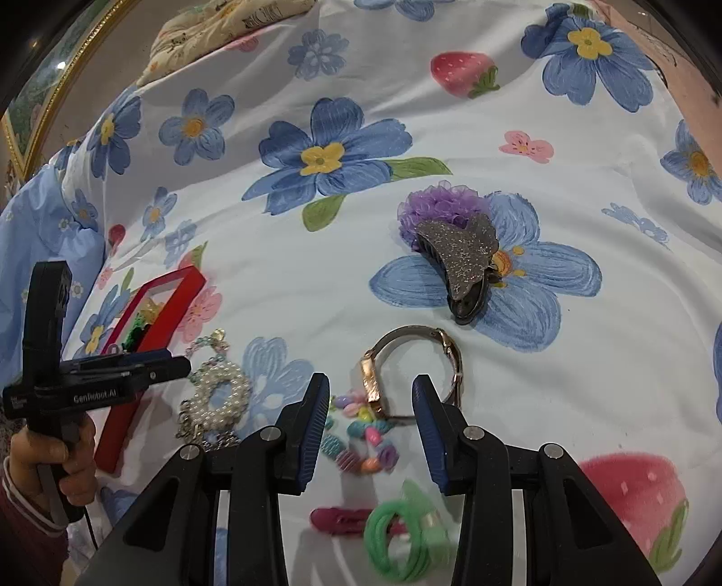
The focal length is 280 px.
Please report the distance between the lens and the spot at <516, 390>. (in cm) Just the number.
13.6

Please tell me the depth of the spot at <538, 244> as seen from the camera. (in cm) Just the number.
19.7

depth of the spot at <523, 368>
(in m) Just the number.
0.141

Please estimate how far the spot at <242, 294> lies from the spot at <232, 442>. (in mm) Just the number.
155

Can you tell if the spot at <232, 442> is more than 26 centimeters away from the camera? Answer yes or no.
no

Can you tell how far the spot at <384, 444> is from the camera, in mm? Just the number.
136

